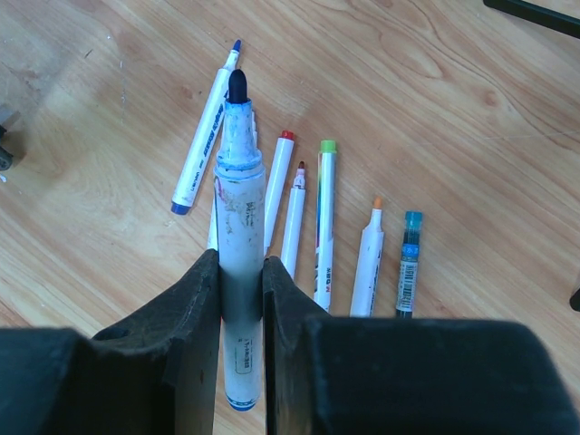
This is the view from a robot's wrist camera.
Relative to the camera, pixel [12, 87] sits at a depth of 24.4 cm.
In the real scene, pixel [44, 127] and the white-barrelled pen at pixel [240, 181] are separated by 21.2 cm, point to point.
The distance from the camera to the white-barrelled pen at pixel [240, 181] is 10.4 cm.
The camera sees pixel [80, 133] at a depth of 24.5 cm.
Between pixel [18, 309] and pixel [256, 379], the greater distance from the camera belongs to pixel [18, 309].
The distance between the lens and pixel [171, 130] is 24.3 cm.
